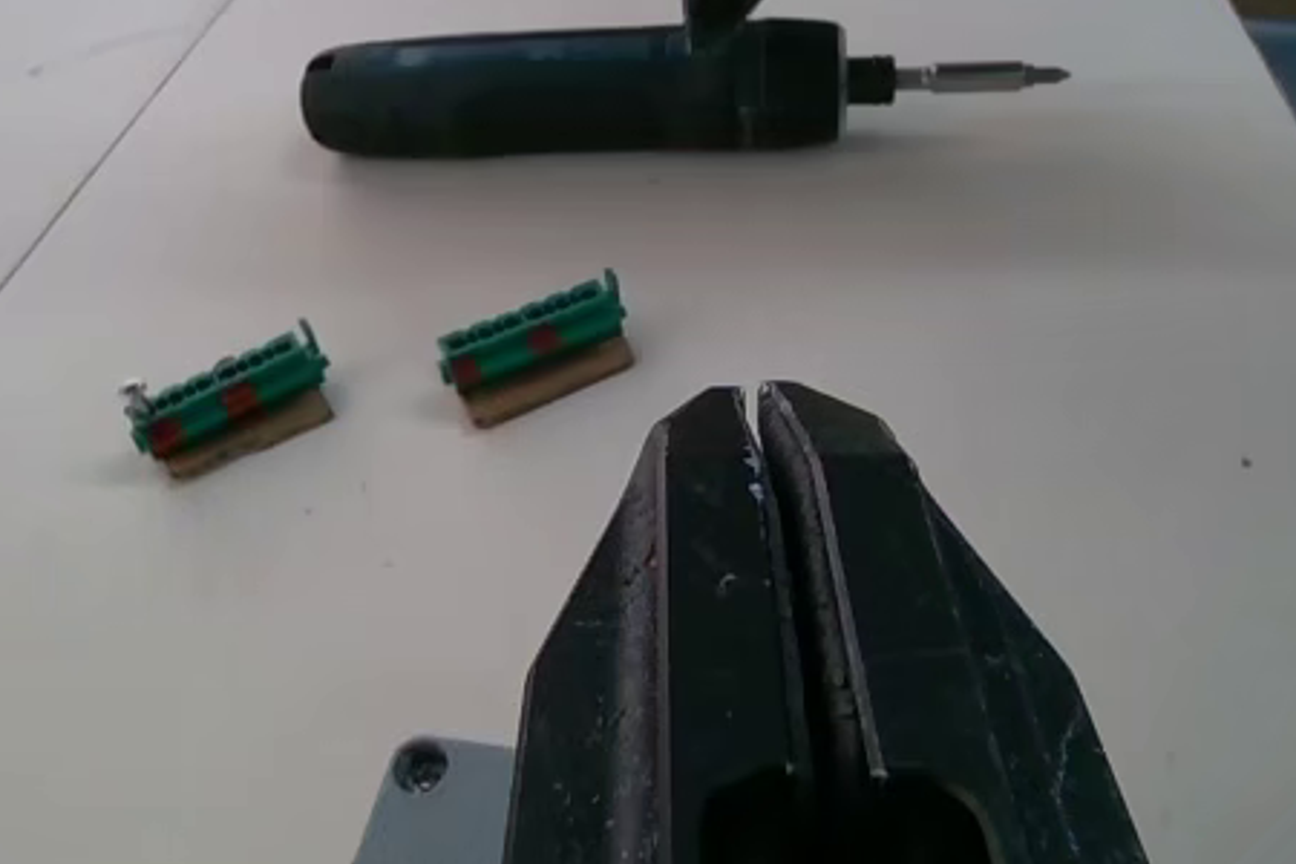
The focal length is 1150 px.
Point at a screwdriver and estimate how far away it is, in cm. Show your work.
Pixel: (557, 90)
Edge pixels: (303, 98), (1066, 76)
Span in pixels = √((1066 - 303)² + (98 - 76)²) = 763 px
True span ≈ 25.0 cm
Depth = focal length · true span / span in pixels = 1150 · 25.0 / 763 = 37.7 cm
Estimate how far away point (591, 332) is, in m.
0.289
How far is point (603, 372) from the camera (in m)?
0.290
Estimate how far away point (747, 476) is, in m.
0.077
